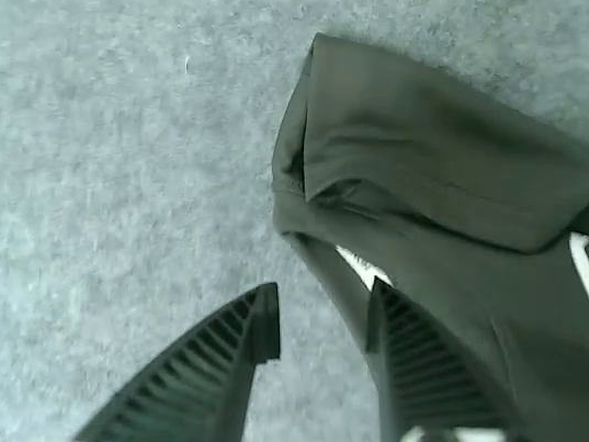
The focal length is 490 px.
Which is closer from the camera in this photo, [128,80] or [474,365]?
[474,365]

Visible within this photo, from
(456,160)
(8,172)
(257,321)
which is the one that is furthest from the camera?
(8,172)

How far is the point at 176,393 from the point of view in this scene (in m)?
0.092

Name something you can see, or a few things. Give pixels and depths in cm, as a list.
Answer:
- shirt [451, 170]: 20.9 cm

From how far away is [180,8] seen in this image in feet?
0.796

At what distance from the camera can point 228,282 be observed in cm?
23.4

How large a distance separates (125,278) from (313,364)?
0.324 ft

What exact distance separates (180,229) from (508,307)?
150mm

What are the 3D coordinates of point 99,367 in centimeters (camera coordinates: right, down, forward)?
(-9.4, 7.1, 24.3)

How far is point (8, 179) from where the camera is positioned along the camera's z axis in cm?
25.3

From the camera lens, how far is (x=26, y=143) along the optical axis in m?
0.252

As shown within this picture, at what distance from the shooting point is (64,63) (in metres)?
0.250

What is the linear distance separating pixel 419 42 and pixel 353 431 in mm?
180

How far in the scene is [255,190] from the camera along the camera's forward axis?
0.234 meters

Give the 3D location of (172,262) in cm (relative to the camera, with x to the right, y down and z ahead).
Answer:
(-5.8, 2.0, 23.8)

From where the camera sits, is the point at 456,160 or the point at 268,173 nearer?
the point at 456,160

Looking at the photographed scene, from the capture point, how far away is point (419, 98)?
0.209 m

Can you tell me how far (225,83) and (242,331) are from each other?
0.156 metres
